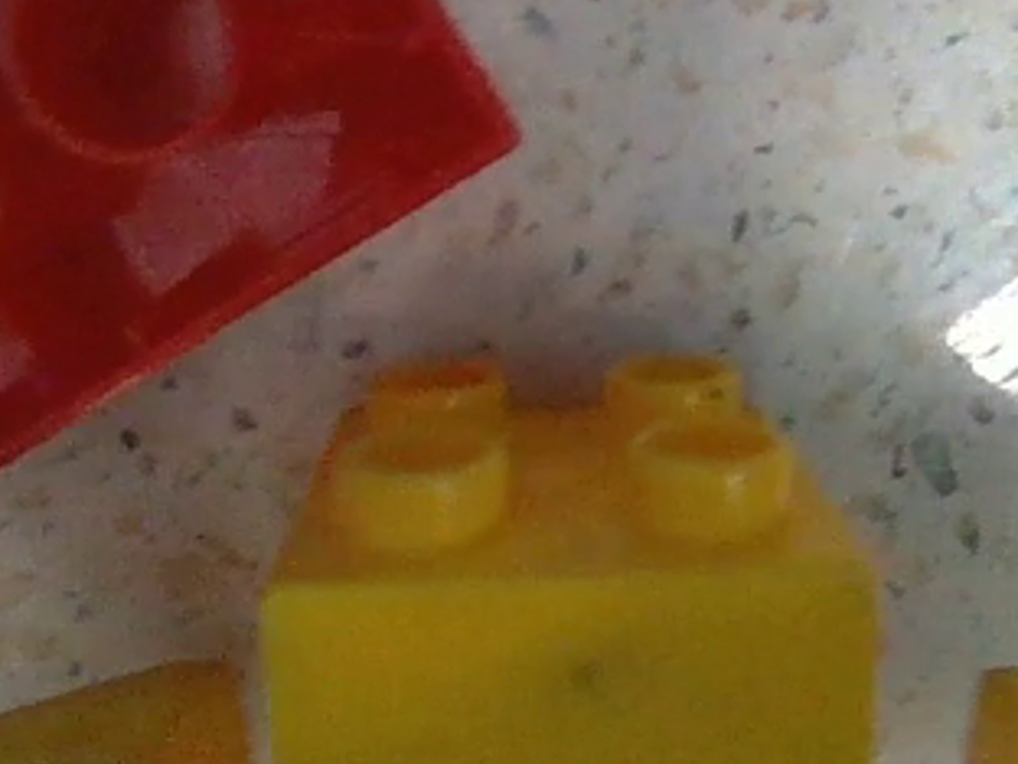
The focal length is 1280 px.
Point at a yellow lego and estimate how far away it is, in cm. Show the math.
Position in the image: (572, 638)
Edges: (272, 705), (869, 705)
Apparent span = 869 - 272 = 597 px
Physical span ≈ 3.1 cm
Depth = focal length * physical span / apparent span = 1280 * 3.1 / 597 = 6.6 cm
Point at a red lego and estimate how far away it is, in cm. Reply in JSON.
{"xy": [79, 50], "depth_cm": 6.9}
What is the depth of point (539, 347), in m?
0.094
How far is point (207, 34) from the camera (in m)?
0.073
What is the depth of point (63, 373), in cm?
7.2
